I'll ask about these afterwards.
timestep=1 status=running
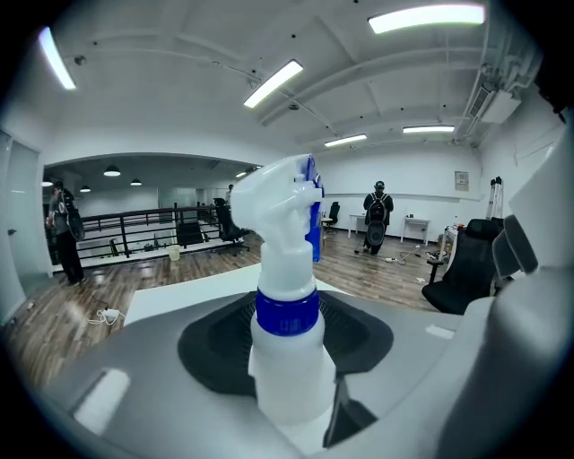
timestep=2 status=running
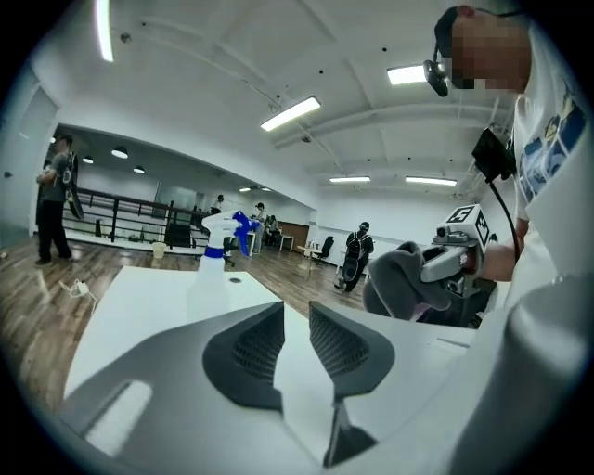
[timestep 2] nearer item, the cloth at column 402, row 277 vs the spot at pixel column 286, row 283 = the cloth at column 402, row 277
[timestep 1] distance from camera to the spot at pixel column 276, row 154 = 384 cm
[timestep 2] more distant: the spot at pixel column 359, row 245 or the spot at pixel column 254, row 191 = the spot at pixel column 254, row 191
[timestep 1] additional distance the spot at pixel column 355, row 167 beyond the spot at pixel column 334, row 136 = 61 cm
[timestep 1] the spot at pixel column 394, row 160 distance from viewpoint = 321 cm
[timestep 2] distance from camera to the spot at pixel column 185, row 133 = 203 cm
